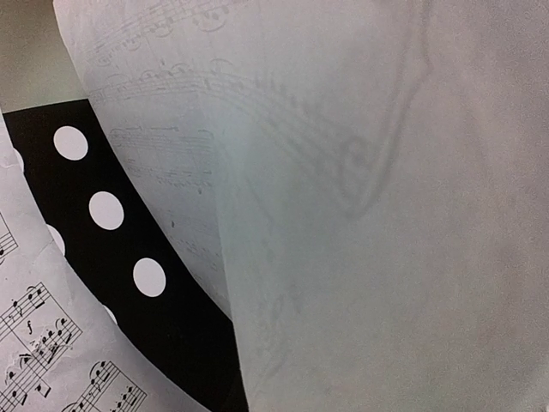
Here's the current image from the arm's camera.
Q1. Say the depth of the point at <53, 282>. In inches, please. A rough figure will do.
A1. ~4 in

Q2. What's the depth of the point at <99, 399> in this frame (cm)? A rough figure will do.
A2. ~9 cm

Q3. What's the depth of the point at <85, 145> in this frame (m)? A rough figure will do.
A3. ~0.14 m

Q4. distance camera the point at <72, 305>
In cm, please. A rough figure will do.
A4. ~10 cm

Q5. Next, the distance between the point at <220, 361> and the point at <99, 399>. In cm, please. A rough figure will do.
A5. ~8 cm

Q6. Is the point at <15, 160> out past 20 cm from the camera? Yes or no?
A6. No

